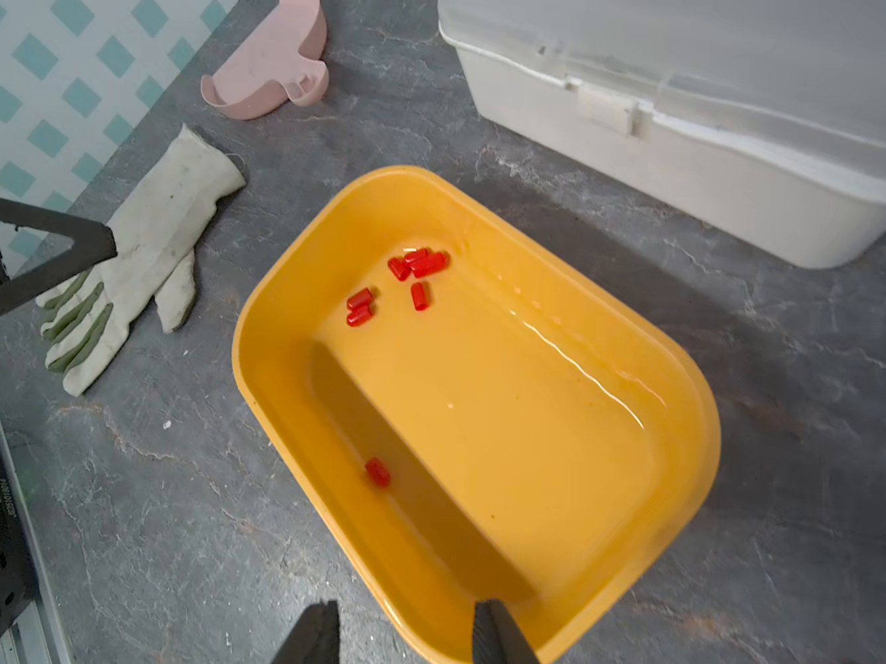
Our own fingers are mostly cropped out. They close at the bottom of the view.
Question: How much lateral travel brings the tool tip in line with the sleeves?
Answer: 0.5 cm right

Question: For alignment with the box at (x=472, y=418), would you move the gripper left or right?
a: right
b: left
Answer: a

Question: Is the sleeves higher or lower than the gripper's aim point in the wrist camera, and by what distance?
Answer: 1.9 cm up

Question: Does the TCP fall short of the sleeves after 14 cm along its heading?
a: Yes
b: No
Answer: a

Question: How far off is the box from whoever took this picture?
a: 40.4 cm
b: 27.3 cm
Answer: b

